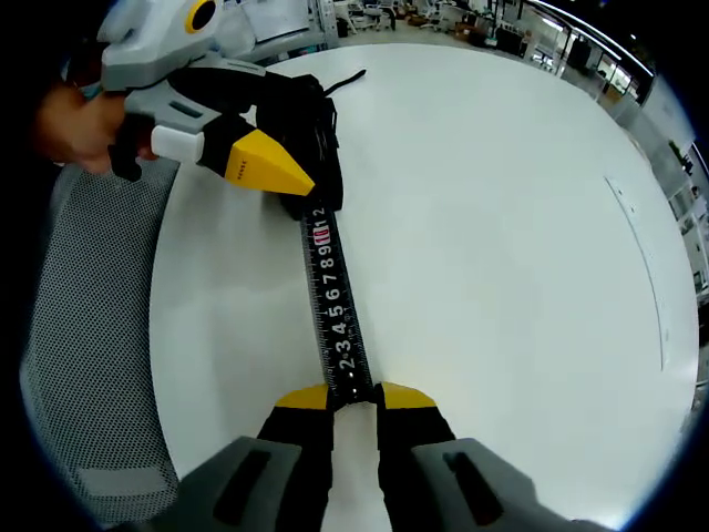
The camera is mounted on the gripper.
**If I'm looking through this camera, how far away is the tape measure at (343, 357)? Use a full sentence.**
From the lens, the tape measure at (343, 357) is about 117 mm away.

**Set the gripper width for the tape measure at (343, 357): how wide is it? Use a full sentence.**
The estimated width of the tape measure at (343, 357) is 23 mm.

